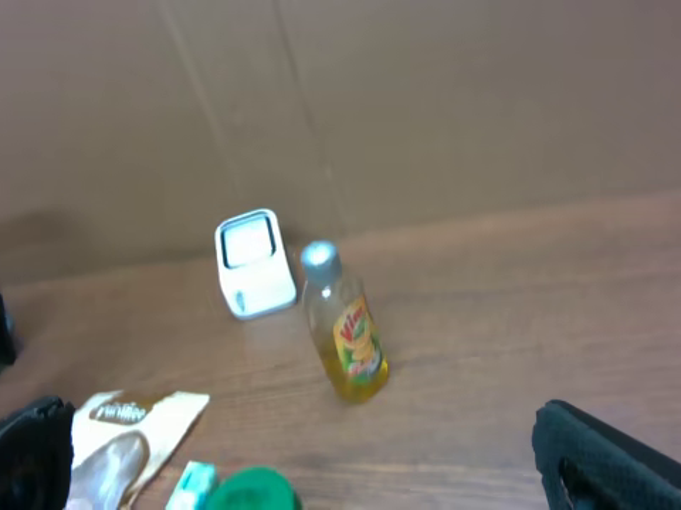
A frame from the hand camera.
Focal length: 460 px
farther from camera (the spot at (36,80) vs the spot at (657,31)): The spot at (36,80)
farther from camera (the spot at (490,339) vs the scanner at (253,264)): The scanner at (253,264)
farther from camera (the spot at (124,295) vs the spot at (107,31)): The spot at (124,295)
farther from camera (the spot at (483,364) vs the brown cardboard wall at (434,99)): The brown cardboard wall at (434,99)
spatial distance the brown cardboard wall at (434,99) to the scanner at (253,264): 12.0 inches
